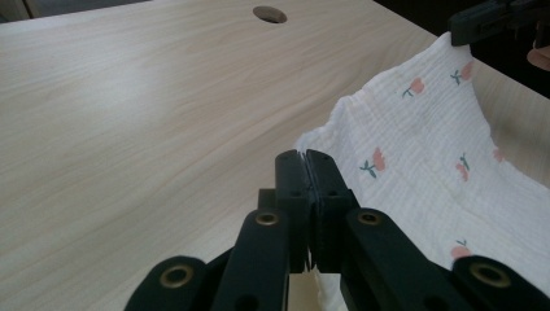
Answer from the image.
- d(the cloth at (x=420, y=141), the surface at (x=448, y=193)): 4.8 centimeters
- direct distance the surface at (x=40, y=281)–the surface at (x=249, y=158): 14.3 centimeters
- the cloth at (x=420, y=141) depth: 24.2 centimeters
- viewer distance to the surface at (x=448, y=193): 23.4 centimeters
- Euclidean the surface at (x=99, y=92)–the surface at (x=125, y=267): 15.1 centimeters
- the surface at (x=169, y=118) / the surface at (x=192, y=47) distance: 11.1 centimeters
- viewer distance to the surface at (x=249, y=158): 22.4 centimeters
